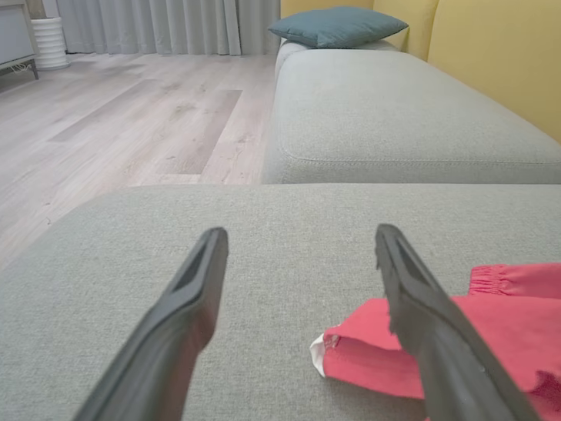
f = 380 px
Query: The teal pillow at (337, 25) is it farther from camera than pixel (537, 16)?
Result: yes
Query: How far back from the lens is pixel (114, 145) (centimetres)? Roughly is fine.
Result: 158 centimetres
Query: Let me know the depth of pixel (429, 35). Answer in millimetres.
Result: 1497 millimetres
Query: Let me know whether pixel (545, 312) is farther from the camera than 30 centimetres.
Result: no
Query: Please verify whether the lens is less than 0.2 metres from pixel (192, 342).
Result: yes
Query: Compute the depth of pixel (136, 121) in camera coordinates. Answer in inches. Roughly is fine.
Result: 72 inches
